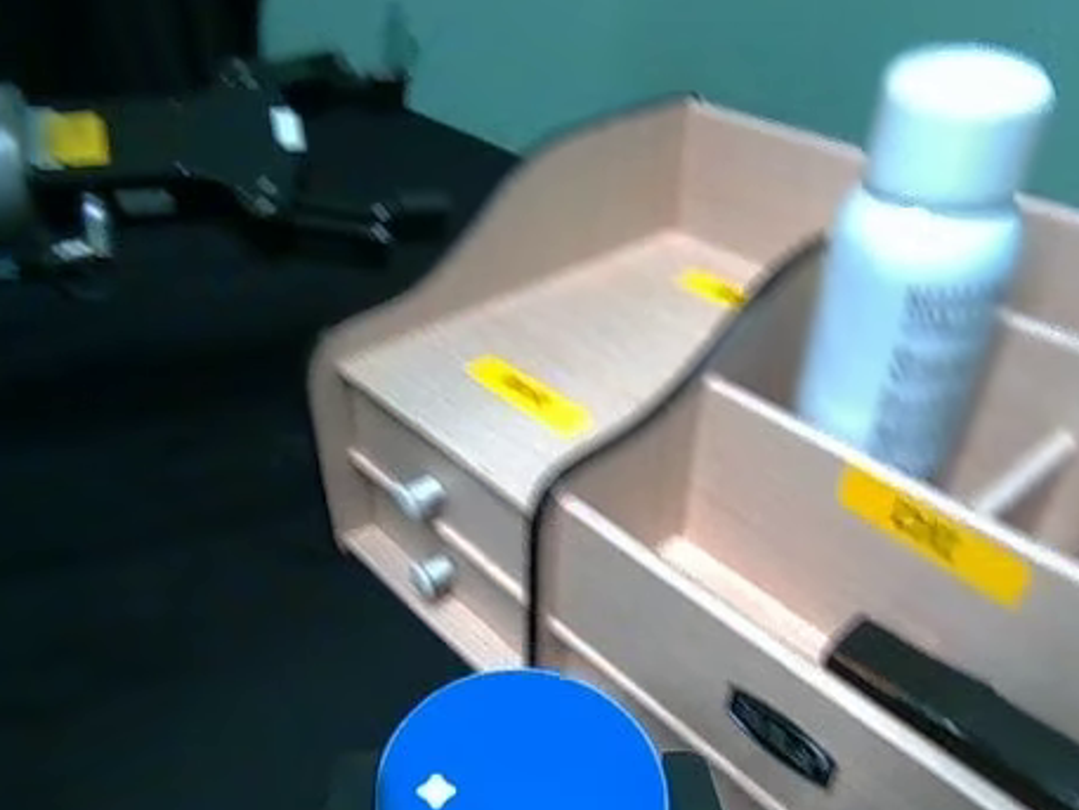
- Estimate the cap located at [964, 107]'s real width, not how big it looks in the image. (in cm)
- 3.4 cm
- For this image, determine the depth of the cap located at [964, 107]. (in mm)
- 195 mm
